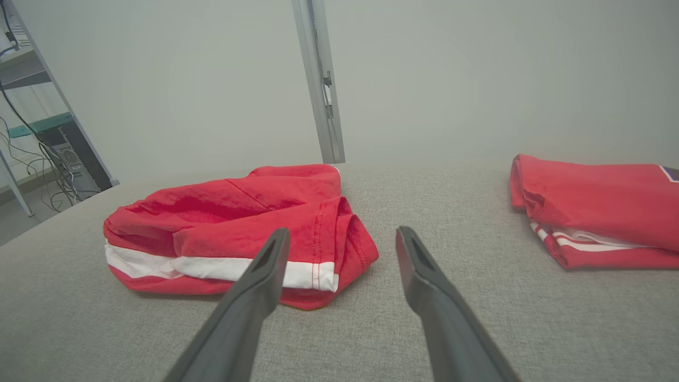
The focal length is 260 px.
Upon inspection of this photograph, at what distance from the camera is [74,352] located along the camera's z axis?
8.29 inches

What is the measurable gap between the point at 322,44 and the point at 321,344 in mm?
699

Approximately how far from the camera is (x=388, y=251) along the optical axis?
241 mm

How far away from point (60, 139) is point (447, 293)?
187.0 cm

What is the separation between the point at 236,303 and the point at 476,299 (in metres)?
0.18

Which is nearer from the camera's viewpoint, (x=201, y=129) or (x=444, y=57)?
(x=444, y=57)

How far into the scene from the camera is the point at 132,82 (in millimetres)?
825

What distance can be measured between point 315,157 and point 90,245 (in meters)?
0.58

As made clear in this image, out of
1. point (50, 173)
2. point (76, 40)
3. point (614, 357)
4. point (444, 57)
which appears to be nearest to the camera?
point (614, 357)

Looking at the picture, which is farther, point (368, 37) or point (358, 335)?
point (368, 37)

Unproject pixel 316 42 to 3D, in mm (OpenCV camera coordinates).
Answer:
(-54, -427, 657)

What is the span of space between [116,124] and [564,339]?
1.29m

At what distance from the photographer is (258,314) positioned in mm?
73

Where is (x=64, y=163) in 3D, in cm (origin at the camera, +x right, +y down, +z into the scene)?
(-140.6, -24.9, 129.8)

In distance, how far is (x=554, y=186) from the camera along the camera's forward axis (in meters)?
0.25

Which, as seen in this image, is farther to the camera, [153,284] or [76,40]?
[76,40]

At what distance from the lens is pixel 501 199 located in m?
0.29

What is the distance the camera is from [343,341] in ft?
0.59

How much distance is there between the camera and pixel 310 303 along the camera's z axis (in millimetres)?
202

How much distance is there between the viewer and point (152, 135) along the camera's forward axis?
0.92m

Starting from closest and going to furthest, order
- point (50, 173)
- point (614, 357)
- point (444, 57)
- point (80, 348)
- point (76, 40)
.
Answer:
point (614, 357) < point (80, 348) < point (444, 57) < point (76, 40) < point (50, 173)

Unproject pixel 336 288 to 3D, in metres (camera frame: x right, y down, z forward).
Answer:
(-0.002, 0.056, 0.189)

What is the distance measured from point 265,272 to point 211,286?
0.545ft
